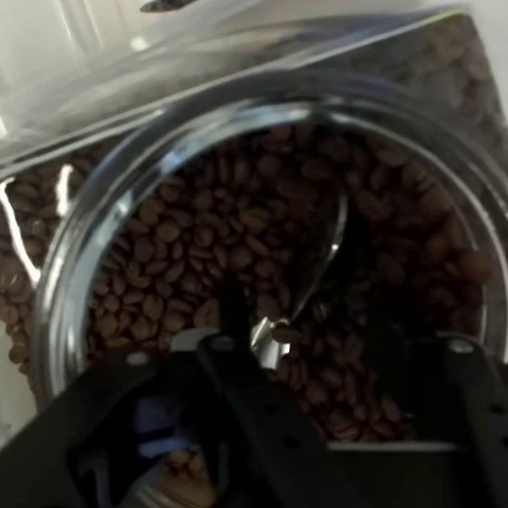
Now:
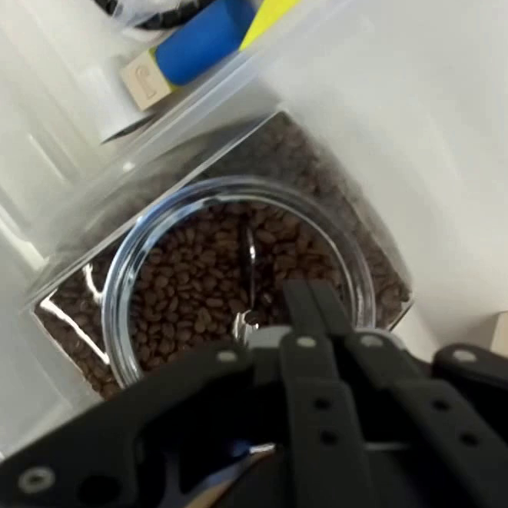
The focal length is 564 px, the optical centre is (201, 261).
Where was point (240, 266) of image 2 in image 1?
[295, 248]
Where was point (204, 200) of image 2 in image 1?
[310, 106]
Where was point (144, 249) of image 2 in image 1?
[160, 168]
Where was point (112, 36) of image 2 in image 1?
out of view
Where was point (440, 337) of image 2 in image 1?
out of view
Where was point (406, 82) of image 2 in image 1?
out of view
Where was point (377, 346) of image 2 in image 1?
on the gripper
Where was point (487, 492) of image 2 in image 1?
on the gripper
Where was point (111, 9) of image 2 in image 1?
out of view
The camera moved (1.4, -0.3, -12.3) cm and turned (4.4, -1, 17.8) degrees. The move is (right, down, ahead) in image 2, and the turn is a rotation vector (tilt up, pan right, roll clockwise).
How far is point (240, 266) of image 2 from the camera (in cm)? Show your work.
Same point in image 1: (295, 248)
Lens distortion: small
Without the rotation = (295, 248) rotated by (-4.4, 1, -17.8) degrees = (303, 261)
Disparity in x = 303 - 240 = 63 px
Pixels from centre = 303 - 201 = 102 px
Depth = (focal length × move right - pixels from centre × move ahead) / disparity = (564 × 1.4 - 102 × (-12.3)) / 63 = (789.6 - (-1254.6)) / 63 = 2044.2 / 63 = 32.4 cm
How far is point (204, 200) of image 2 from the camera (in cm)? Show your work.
Same point in image 1: (310, 106)
Lens distortion: small
Without the rotation = (310, 106) rotated by (-4.4, 1, -17.8) degrees = (273, 124)
Disparity in y = 124 - 200 = -76 px
Pixels from centre = 124 - 261 = -137 px
Depth = (focal length × move down - pixels from centre × move ahead) / disparity = (564 × (-0.3) - (-137) × (-12.3)) / (-76) = (-169.2 - 1685.1) / (-76) = -1854.3 / (-76) = 24.4 cm
